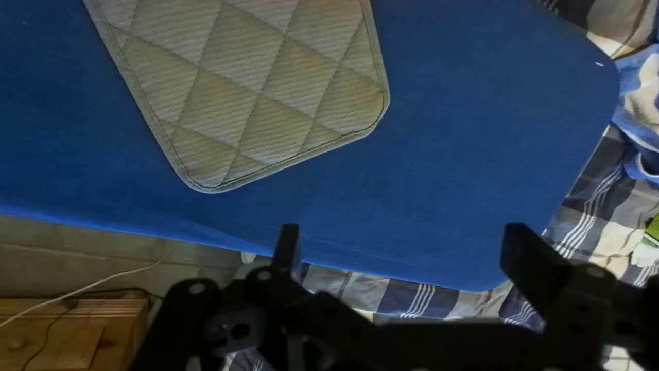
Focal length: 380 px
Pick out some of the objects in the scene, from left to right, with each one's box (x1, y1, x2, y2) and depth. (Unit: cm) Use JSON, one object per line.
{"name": "wooden cabinet", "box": [0, 299, 148, 371], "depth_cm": 123.9}
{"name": "beige quilted pot holder", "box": [85, 0, 389, 193], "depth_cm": 32.6}

